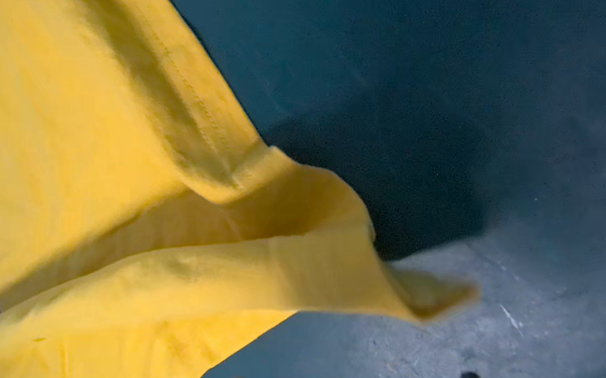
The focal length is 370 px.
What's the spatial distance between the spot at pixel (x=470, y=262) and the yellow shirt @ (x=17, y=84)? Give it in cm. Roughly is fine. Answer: Straight line: 26 centimeters.
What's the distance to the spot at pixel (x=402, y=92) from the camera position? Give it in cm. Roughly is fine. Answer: Roughly 13 centimeters from the viewpoint.
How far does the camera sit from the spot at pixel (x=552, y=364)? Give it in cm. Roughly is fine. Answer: Roughly 13 centimeters from the viewpoint.
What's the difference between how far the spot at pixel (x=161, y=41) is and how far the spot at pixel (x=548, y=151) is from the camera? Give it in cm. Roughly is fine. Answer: It's 6 centimeters farther away.
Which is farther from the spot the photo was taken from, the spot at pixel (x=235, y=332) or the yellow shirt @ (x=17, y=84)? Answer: The yellow shirt @ (x=17, y=84) is further.
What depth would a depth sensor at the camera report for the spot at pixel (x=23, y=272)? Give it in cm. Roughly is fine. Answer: Estimated at 28 centimeters.
